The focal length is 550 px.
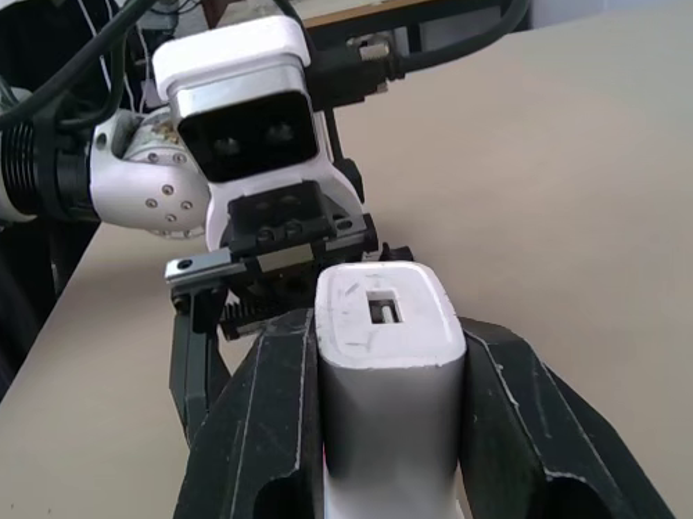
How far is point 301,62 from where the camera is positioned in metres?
0.163

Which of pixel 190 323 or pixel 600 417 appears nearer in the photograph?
pixel 600 417

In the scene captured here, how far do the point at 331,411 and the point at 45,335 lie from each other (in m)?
0.312

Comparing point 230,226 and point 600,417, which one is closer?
point 600,417

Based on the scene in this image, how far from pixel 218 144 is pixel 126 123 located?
0.466 feet

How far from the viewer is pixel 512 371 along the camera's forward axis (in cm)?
7.3

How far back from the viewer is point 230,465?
0.059 m

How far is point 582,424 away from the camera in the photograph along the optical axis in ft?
0.213

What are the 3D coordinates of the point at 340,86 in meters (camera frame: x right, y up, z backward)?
(-0.002, 0.058, -0.185)

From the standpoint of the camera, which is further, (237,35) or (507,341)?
(237,35)

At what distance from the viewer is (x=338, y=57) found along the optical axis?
0.184 metres

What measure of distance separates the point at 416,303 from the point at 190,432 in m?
0.083

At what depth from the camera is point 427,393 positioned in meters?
0.079

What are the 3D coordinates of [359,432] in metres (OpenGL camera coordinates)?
(0.002, -0.026, -0.081)

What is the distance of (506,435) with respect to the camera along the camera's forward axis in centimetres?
6.6

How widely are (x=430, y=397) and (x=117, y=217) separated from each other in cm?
25.4

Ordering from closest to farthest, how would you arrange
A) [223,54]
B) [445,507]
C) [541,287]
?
[445,507]
[223,54]
[541,287]

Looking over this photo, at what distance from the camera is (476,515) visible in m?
0.077

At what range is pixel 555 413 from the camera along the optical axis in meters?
0.066

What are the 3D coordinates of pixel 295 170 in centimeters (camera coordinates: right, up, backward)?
(-1.8, 3.2, -19.7)

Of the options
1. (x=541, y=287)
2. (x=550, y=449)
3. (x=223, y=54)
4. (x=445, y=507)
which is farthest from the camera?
(x=541, y=287)

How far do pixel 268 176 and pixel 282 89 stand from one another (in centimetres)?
4.3

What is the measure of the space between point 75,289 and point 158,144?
15.9 cm
